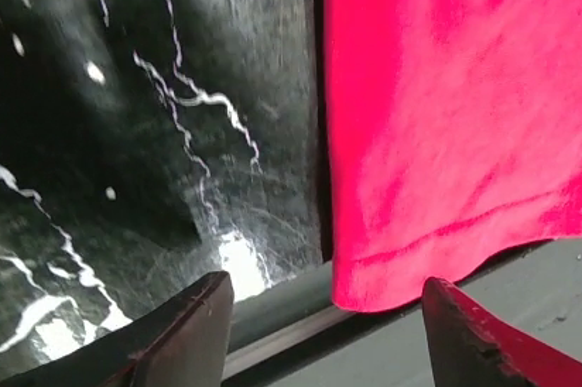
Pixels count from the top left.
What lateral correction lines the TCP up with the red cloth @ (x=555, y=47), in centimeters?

For the red cloth @ (x=555, y=47): 7.1 centimeters to the right.

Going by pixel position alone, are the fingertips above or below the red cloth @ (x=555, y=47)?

In the photo, the fingertips are below the red cloth @ (x=555, y=47).

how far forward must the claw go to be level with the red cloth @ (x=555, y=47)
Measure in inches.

2.8 inches along the approach axis.

